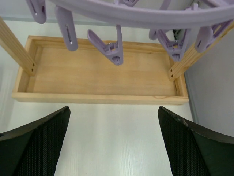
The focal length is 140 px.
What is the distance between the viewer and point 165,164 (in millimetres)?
448

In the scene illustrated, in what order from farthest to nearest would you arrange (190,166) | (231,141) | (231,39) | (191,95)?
(191,95)
(231,39)
(190,166)
(231,141)

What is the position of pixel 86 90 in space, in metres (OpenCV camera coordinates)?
(-0.109, 0.003, 0.509)

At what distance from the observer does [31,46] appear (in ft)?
1.666

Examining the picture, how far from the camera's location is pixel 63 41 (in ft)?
1.730

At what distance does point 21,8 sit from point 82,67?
36.1 centimetres

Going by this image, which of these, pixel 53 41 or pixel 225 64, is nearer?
pixel 225 64

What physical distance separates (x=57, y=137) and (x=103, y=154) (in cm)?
35.8

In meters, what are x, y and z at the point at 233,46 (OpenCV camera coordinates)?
(0.346, -0.127, 0.419)

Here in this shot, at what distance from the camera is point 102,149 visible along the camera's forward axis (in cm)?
44.3

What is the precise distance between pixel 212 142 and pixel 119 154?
0.418 m

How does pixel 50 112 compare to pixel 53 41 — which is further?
pixel 53 41

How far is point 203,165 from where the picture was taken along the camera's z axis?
74 mm

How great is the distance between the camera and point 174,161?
0.109 m

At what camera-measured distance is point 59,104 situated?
48.2 cm

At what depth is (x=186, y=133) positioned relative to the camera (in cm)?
9.1

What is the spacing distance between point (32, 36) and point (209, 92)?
2.189 feet
